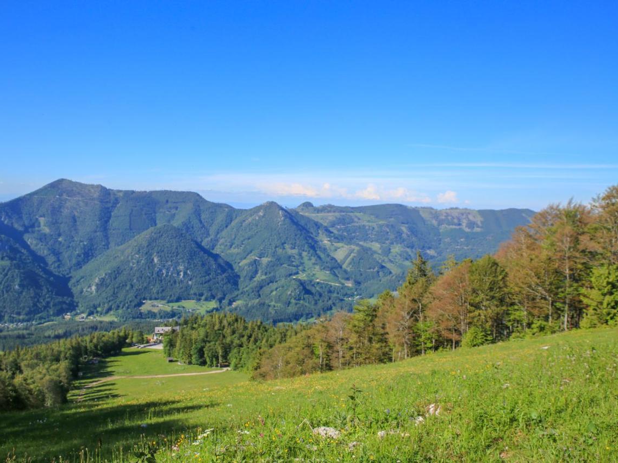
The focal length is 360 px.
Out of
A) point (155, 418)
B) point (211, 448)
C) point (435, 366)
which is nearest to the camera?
point (211, 448)

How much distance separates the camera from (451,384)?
11.3 m

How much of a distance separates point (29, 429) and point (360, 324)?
45221mm

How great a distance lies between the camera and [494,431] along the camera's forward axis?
7.18 m

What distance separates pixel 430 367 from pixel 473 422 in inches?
723

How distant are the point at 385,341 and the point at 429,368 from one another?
33830 millimetres

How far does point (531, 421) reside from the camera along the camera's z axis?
741cm

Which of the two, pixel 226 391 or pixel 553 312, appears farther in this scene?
pixel 553 312

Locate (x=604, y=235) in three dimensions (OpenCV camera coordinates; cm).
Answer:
(3148, 43, 3968)

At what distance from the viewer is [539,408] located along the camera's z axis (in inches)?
303

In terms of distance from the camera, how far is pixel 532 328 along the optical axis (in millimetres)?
44099

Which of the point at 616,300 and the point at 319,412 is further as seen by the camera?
the point at 616,300

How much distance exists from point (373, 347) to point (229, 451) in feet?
165

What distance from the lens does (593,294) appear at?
38302mm

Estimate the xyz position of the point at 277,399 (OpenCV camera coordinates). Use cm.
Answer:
(-152, 802, 1709)

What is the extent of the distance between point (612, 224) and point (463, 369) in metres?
34.2

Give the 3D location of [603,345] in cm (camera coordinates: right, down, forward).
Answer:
(1319, 513, 1668)

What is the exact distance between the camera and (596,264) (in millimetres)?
40415

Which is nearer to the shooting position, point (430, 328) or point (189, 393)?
point (189, 393)

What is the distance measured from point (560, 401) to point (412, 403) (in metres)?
3.23

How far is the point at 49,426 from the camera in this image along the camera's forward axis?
14.4 metres

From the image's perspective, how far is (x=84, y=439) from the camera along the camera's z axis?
442 inches

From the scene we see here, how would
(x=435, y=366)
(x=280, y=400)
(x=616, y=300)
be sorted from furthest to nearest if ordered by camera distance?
(x=616, y=300) > (x=435, y=366) > (x=280, y=400)
